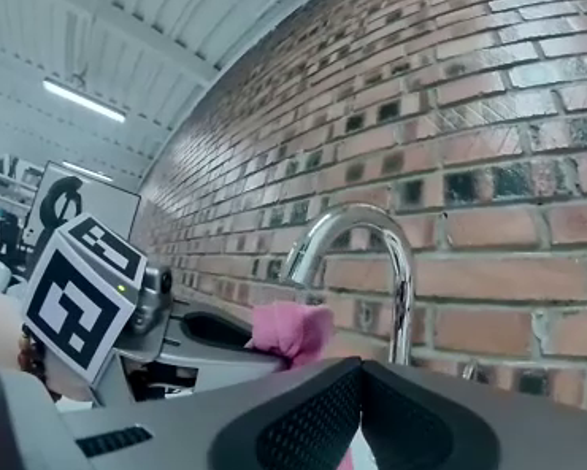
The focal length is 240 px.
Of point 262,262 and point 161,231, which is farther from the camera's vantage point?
point 161,231

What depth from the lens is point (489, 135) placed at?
241 mm

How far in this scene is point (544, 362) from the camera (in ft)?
0.452

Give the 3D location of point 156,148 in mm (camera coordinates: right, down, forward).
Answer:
(-2386, -1436, 3943)

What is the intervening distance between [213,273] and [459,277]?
0.682 meters

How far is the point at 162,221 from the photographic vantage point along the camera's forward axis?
63.48 inches

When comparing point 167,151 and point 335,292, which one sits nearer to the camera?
point 335,292

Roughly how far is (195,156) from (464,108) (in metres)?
1.407

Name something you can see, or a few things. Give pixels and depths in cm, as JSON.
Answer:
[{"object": "pink cloth", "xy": [286, 326], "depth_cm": 18.6}]

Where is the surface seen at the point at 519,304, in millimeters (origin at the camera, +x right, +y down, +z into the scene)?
(237, 76, 175)

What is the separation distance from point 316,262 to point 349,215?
0.046 m

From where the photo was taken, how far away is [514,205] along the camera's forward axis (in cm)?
20.2

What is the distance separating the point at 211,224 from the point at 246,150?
0.921ft

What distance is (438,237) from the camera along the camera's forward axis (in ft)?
0.884

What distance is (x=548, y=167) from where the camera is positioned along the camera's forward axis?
0.574 feet

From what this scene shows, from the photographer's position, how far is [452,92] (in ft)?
0.978

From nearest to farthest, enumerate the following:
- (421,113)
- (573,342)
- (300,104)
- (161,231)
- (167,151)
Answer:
(573,342) → (421,113) → (300,104) → (161,231) → (167,151)

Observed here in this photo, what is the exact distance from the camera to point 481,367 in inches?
7.44
